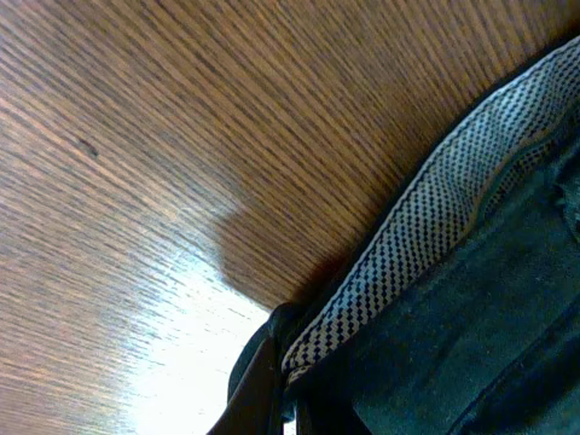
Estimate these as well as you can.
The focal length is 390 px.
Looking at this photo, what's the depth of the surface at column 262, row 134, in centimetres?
9.3 centimetres.

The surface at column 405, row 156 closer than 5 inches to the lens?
Yes.

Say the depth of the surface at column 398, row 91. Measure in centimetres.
9.5 centimetres.

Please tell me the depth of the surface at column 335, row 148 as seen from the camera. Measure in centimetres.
9.9 centimetres.

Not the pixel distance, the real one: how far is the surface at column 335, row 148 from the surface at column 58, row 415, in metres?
0.127 metres.

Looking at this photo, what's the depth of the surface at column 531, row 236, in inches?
4.9 inches.

